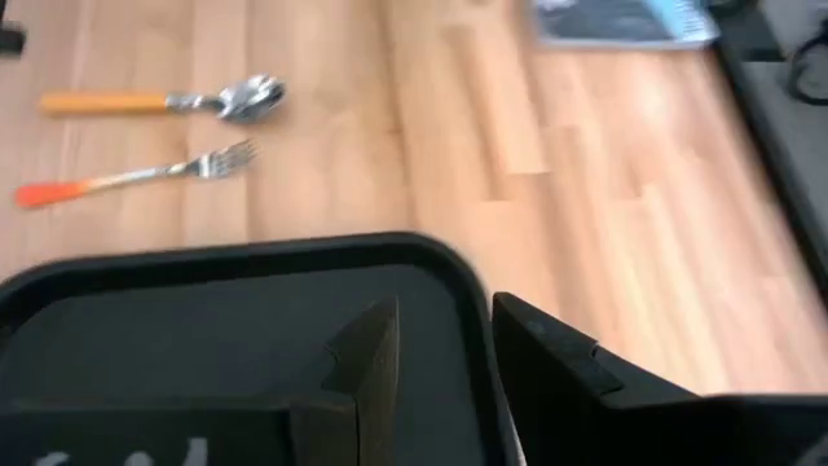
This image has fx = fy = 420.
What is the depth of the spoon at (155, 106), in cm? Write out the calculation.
Physical span ≈ 16.2 cm
Endpoints: (85, 113), (283, 96)
Span in the image = √((283 - 85)² + (113 - 96)²) = 199 px
Depth = focal length · physical span / span in the image = 420 · 16.2 / 199 = 34.2 cm
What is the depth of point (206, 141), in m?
0.355
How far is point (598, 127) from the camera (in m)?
0.438
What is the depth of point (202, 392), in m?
0.289
